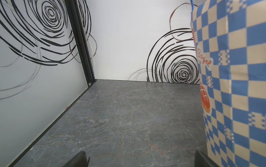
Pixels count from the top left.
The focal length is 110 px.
1. What is the distance between pixel column 205, row 43 and the bag at column 253, row 75, measured point to point?
roughly 5 cm
2. Let me know the depth of the bag at column 253, row 75.
roughly 8 cm
3. So is pixel column 35, row 125 further from the camera than 20 cm, would you say?
yes
4. What distance is pixel column 166, row 57 from the camera at?
roughly 49 cm
